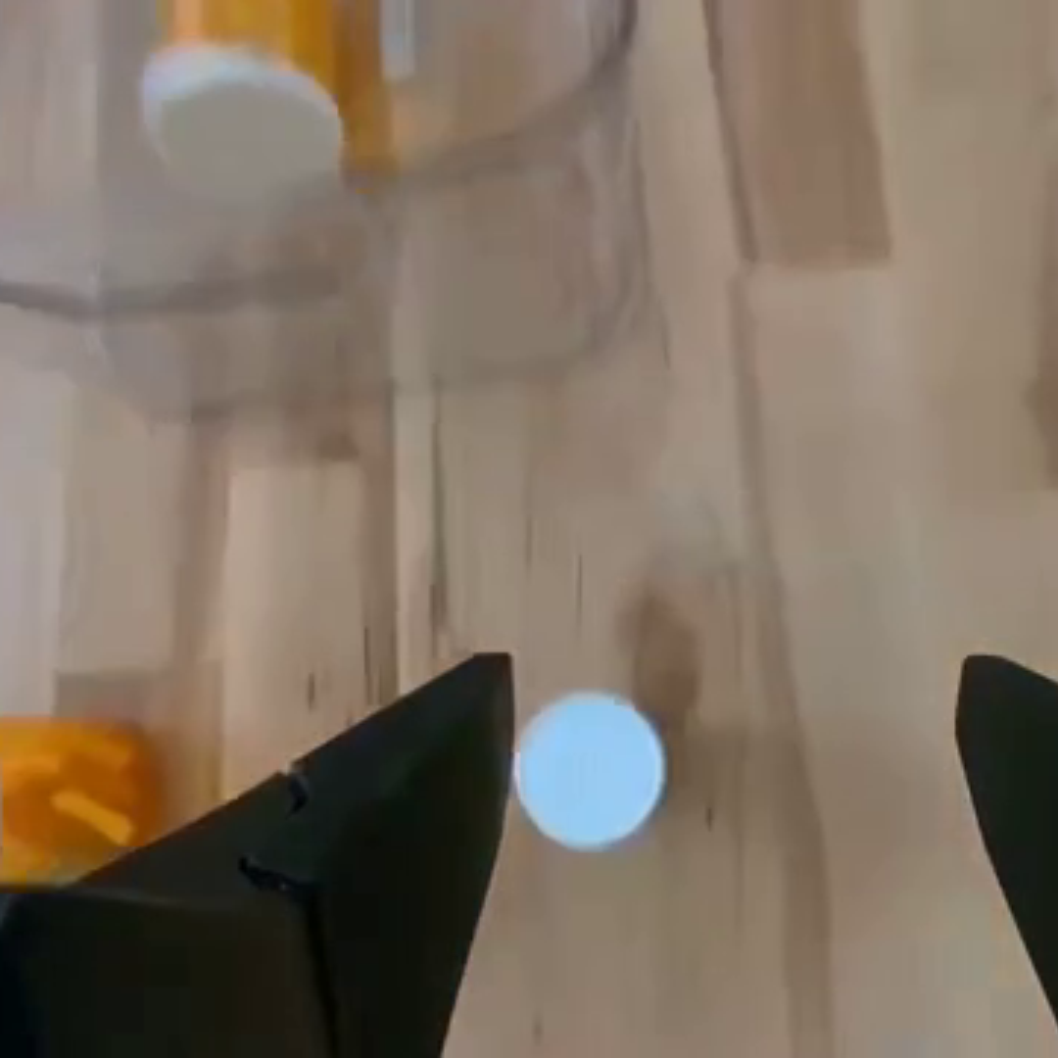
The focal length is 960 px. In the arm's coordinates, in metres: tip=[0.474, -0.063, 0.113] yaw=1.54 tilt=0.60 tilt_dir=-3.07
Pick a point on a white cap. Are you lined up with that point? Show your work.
White cap: pixel (592, 759)
Where the gripper would land if it went straight down: (746, 739)
Offset right in the picture ~ -0.028 m
Offset up in the picture ~ -0.006 m
Picture right, in the arm's axes = (cos(yaw), sin(yaw)) = (cos(1.54), sin(1.54)) = (0.031, 1.000)
Picture up, in the arm's axes = (-sin(yaw), cos(yaw)) = (-1.000, 0.031)
Move = offset right * picture right + offset up * picture up = -0.028 * (0.031, 1.000) + (-0.006) * (-1.000, 0.031) = (0.005, -0.028) m
Goal = tip + move = (0.474, -0.063) + (0.005, -0.028) = (0.479, -0.091) m
Distance to move = sqrt(0.005**2 + (-0.028)**2) = 0.028 m
Lined up (within 0.02 m)? 0.028 >= 0.02, so no
